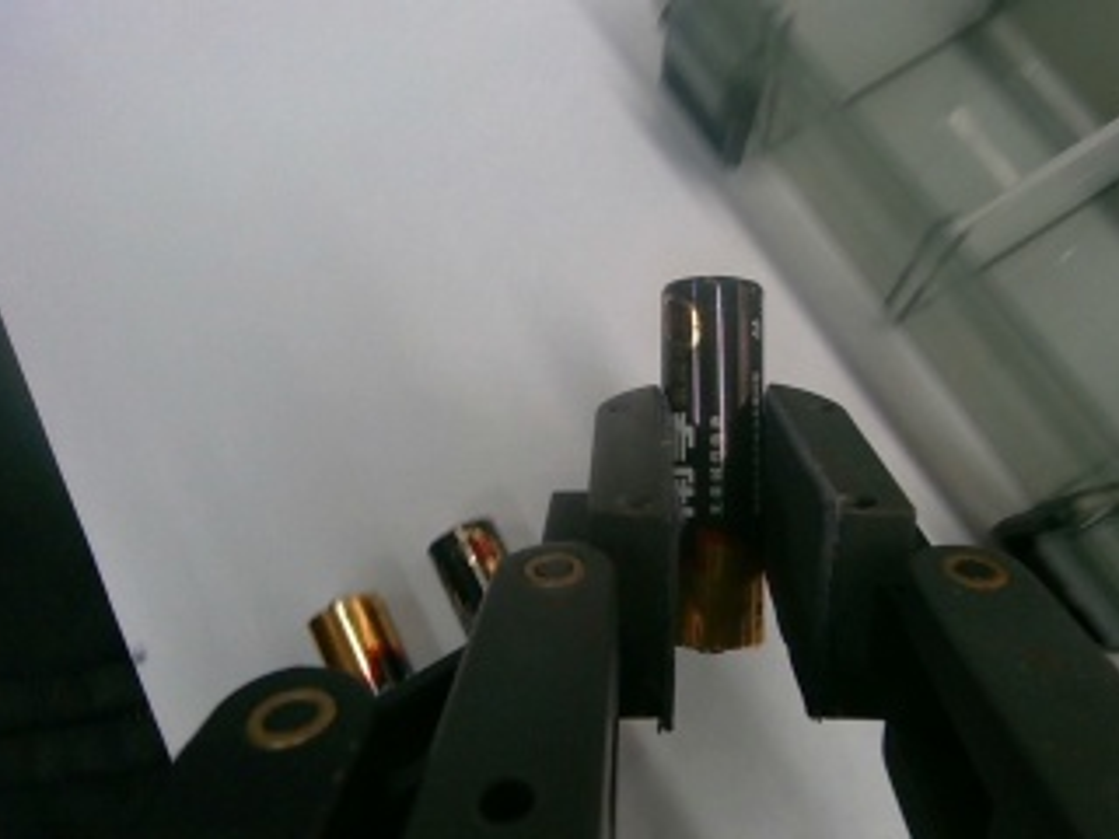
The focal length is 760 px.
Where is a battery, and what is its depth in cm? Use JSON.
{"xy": [711, 305], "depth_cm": 10.0}
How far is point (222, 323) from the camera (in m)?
0.17
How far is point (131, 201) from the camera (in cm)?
18.1
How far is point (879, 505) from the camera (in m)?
0.07
